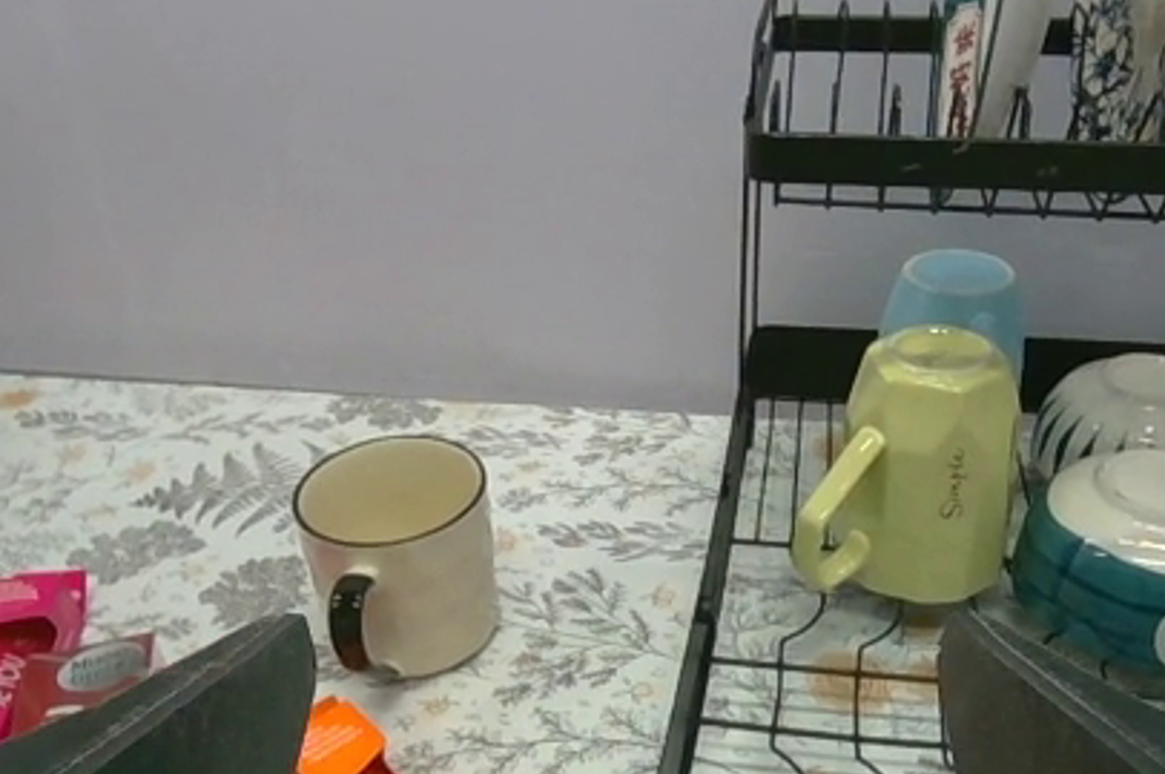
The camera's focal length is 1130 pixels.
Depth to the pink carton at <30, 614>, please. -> 53.8 cm
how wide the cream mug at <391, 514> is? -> 8.2 cm
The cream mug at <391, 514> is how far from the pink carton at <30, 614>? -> 17.9 cm
